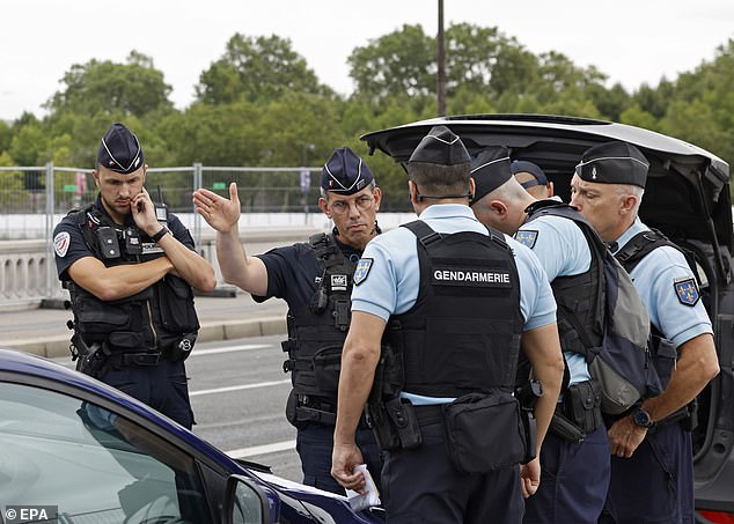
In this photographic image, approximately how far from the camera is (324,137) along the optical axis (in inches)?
3147

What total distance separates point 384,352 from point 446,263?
31 cm

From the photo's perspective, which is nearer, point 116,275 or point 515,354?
point 515,354

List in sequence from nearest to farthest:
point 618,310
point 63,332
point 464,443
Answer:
point 464,443
point 618,310
point 63,332

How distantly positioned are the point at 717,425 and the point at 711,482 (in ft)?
0.75

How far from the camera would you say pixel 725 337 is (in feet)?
14.9

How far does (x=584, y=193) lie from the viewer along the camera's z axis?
4117mm

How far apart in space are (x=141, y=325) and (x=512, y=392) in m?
1.78

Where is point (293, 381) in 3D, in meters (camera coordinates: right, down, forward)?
(-0.27, 0.44, 4.26)

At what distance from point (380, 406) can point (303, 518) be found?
41cm

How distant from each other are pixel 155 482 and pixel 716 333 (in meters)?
2.60

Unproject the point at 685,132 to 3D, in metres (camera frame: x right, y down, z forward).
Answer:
(21.22, -8.62, 76.88)

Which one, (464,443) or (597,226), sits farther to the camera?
(597,226)

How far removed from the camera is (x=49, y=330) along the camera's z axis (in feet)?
43.4

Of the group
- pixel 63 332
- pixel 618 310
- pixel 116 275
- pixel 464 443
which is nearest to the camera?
pixel 464 443

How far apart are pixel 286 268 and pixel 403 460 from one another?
4.05 feet

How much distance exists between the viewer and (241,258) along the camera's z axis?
4184 mm

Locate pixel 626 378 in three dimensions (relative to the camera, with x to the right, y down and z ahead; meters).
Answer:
(0.86, 0.39, 3.84)

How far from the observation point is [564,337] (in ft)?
12.4

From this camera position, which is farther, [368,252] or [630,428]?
[630,428]

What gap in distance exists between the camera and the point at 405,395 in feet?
10.7

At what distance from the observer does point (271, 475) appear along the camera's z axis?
348cm

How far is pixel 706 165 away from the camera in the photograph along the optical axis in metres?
4.14
